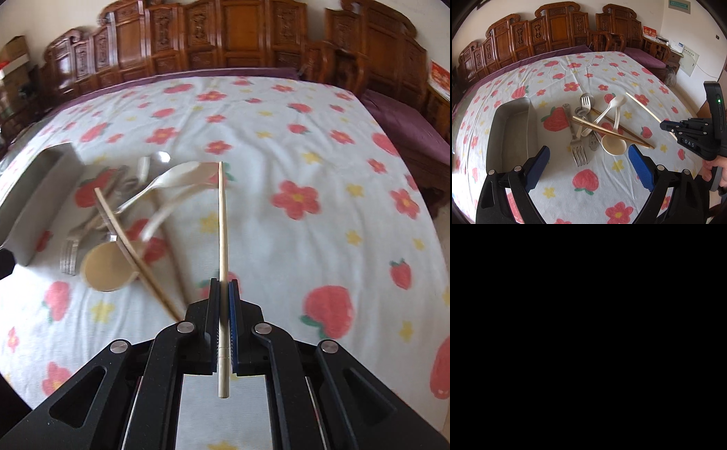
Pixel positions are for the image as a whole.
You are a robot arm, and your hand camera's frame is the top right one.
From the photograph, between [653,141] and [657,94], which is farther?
[657,94]

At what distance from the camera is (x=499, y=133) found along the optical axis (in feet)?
0.687

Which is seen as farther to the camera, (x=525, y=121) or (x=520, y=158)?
(x=525, y=121)

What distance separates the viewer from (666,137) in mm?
232

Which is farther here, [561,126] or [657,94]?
[657,94]

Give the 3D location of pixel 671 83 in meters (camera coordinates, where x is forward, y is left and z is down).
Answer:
(1.274, -1.348, -0.554)

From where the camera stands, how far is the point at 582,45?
3.384ft

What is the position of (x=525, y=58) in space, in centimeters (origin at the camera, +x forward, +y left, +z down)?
(92.4, 73.5, -67.5)

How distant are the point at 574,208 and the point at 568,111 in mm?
234

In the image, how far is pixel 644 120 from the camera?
268 millimetres

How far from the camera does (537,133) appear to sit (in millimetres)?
238

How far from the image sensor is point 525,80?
397 millimetres

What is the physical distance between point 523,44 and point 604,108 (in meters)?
1.244

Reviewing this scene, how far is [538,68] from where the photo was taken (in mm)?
460

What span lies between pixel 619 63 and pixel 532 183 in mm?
582

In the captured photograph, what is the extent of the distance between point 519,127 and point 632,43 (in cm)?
160.0

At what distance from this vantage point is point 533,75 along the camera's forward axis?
16.47 inches

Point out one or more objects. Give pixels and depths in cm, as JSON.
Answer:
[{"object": "metal fork", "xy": [578, 148], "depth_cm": 20.5}, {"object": "pale chopstick", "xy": [643, 106], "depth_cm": 29.6}, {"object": "empty metal tray", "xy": [531, 121], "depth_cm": 21.7}]
